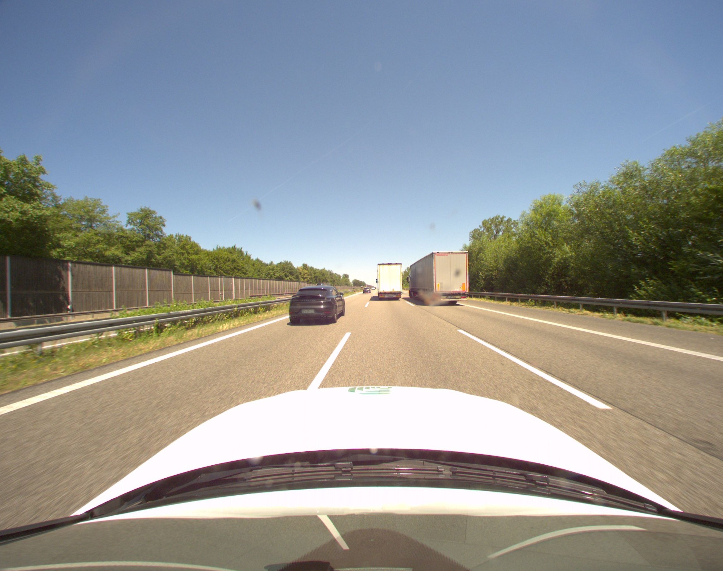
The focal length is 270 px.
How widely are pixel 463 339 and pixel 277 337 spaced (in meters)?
5.64

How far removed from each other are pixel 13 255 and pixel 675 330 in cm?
3878

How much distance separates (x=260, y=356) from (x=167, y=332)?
4.83 metres

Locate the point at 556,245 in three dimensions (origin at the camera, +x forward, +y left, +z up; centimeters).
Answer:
(2203, -1543, 311)

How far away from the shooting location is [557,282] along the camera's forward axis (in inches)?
843

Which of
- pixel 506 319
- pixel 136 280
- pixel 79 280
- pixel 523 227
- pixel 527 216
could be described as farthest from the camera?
pixel 136 280

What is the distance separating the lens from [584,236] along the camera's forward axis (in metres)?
16.6

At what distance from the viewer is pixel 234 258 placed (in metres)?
53.9

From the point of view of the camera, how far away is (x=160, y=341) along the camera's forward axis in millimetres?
8170

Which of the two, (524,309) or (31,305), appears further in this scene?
(31,305)

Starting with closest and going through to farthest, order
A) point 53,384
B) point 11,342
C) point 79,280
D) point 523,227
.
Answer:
point 53,384, point 11,342, point 523,227, point 79,280

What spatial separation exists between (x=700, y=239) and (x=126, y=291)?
148ft

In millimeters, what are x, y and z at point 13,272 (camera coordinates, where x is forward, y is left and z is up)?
(20749, 27096, 883)

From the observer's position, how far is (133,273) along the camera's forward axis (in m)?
30.8

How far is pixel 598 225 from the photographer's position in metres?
16.5

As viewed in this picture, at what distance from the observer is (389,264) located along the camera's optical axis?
1103 inches

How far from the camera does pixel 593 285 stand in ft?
54.4

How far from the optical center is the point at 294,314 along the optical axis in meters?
9.23

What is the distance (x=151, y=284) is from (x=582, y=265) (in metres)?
43.6

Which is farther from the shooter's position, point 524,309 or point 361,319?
point 524,309

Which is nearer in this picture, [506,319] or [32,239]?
[506,319]

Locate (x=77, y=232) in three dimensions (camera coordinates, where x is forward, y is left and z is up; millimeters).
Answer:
(29854, 31893, 5578)

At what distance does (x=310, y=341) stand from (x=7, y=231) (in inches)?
1119
